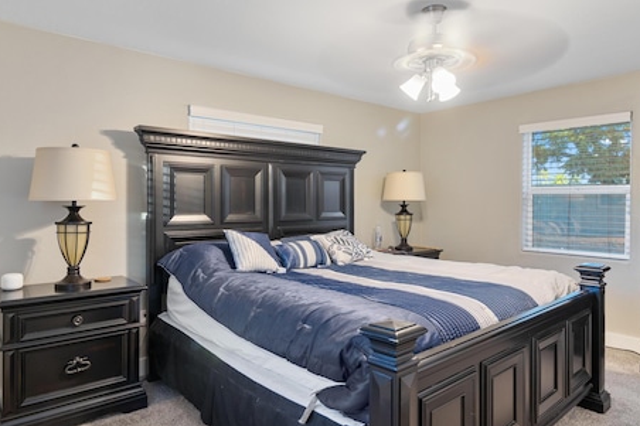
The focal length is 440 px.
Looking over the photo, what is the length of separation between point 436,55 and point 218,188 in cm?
184

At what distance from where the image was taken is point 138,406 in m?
2.65

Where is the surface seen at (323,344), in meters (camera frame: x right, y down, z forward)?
(0.01, 0.51, 1.66)

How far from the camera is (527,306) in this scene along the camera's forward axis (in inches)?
86.3

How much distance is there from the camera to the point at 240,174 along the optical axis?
353cm

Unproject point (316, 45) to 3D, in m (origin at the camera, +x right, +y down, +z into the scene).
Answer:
(-0.03, -1.19, 3.13)

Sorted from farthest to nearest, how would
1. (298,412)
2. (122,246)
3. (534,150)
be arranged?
(534,150)
(122,246)
(298,412)

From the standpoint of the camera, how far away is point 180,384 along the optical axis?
8.94 ft

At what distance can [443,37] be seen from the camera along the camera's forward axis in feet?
9.66

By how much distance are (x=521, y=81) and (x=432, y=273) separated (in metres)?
2.29

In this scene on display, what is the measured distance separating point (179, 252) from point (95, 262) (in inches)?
23.9

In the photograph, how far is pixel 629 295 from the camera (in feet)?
12.5

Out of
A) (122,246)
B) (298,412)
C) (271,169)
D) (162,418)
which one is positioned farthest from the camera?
(271,169)

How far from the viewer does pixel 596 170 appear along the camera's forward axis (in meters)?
4.02

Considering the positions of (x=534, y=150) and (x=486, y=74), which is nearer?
(x=486, y=74)

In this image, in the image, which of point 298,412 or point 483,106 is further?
point 483,106

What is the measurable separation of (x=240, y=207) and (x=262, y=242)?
51cm

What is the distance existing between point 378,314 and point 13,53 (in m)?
2.77

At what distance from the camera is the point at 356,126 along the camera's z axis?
4.72 metres

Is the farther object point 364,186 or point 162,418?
point 364,186

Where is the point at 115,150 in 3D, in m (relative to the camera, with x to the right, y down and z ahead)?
(-1.46, -0.44, 3.12)

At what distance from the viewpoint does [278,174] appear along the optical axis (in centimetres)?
376

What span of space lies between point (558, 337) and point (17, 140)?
337 centimetres
